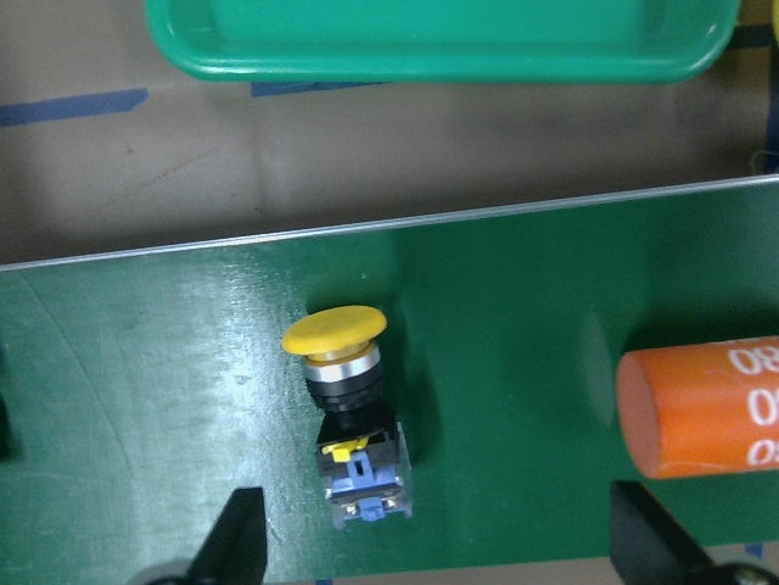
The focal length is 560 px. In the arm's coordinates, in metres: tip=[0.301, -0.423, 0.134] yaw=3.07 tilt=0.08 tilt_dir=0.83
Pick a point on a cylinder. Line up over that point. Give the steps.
Cylinder: at (699, 405)
Where the gripper would land: (430, 410)
Offset right in the image ~ 0.092 m
Offset up in the image ~ 0.013 m
Image right, in the arm's axes = (cos(yaw), sin(yaw)) = (cos(3.07), sin(3.07)) = (-0.997, 0.072)
Image up, in the arm's axes = (-sin(yaw), cos(yaw)) = (-0.072, -0.997)
Move = offset right * image right + offset up * image up = 0.092 * (-0.997, 0.072) + 0.013 * (-0.072, -0.997) = (-0.093, -0.006) m
Goal = tip + move = (0.301, -0.423) + (-0.093, -0.006) = (0.208, -0.429) m
Length of the move = sqrt((-0.093)**2 + (-0.006)**2) = 0.093 m
Lined up before the move (within 0.02 m)? 0.093 >= 0.02, so no
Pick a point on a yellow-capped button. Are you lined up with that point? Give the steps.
Yellow-capped button: at (334, 334)
Where the gripper would land: (430, 410)
Offset right in the image ~ -0.035 m
Offset up in the image ~ 0.038 m
Image right, in the arm's axes = (cos(yaw), sin(yaw)) = (cos(3.07), sin(3.07)) = (-0.997, 0.072)
Image up, in the arm's axes = (-sin(yaw), cos(yaw)) = (-0.072, -0.997)
Move = offset right * image right + offset up * image up = -0.035 * (-0.997, 0.072) + 0.038 * (-0.072, -0.997) = (0.032, -0.040) m
Goal = tip + move = (0.301, -0.423) + (0.032, -0.040) = (0.333, -0.463) m
Length of the move = sqrt(0.032**2 + (-0.040)**2) = 0.051 m
Lined up (within 0.02 m)? 0.051 >= 0.02, so no
